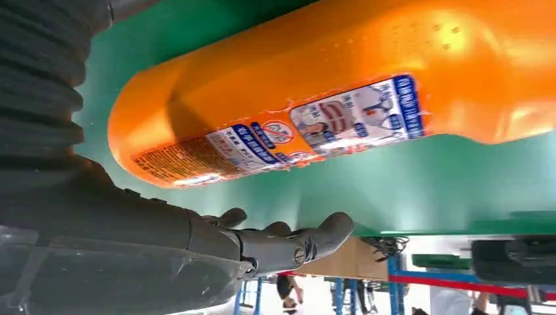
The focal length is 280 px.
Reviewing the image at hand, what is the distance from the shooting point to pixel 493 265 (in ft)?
2.315

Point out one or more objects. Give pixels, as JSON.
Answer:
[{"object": "lone bottle", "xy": [340, 98]}]

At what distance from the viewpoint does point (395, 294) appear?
2237mm

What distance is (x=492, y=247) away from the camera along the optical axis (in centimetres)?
71.4

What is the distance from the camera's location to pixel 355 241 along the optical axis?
2.462ft
